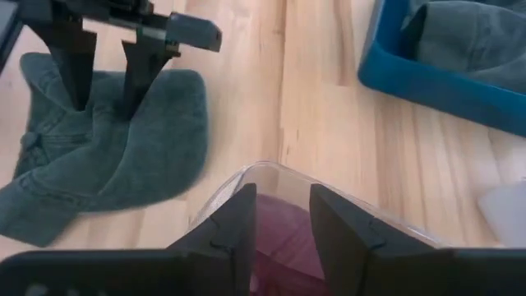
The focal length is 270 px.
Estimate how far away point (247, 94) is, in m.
0.322
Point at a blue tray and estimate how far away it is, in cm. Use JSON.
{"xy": [436, 87], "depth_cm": 28.9}
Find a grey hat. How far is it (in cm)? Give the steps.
Position in the image: (103, 163)
Endpoints: (22, 147), (201, 168)
Span in pixels = sqrt((201 - 22)**2 + (168 - 147)**2) = 180 px
Actual span ~ 17.5 cm
Depth = focal length * actual span / span in pixels = 270 * 17.5 / 180 = 26.2 cm
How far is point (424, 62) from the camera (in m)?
0.276
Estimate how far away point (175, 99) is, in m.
0.273
